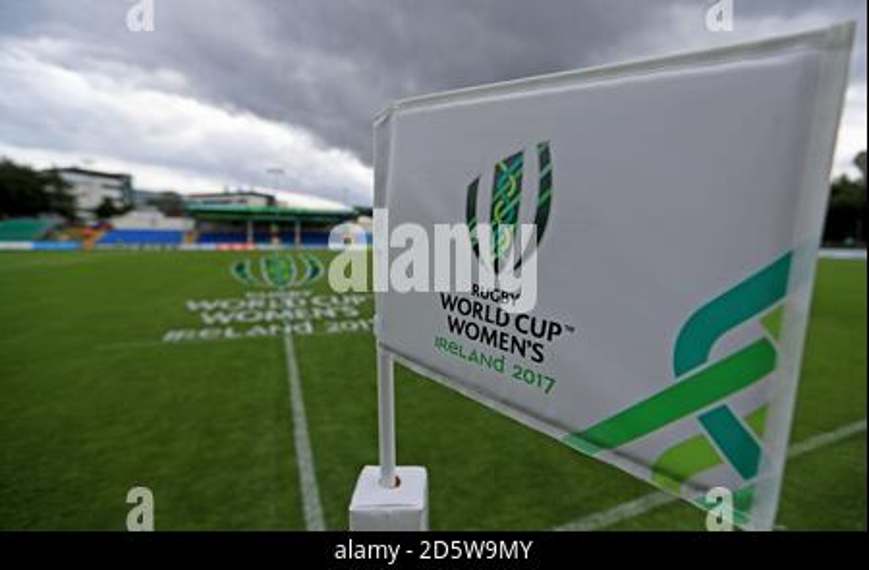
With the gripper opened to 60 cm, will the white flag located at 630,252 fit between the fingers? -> Yes.
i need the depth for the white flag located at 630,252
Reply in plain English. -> The distance from the camera to the white flag located at 630,252 comes out to 49.1 cm.
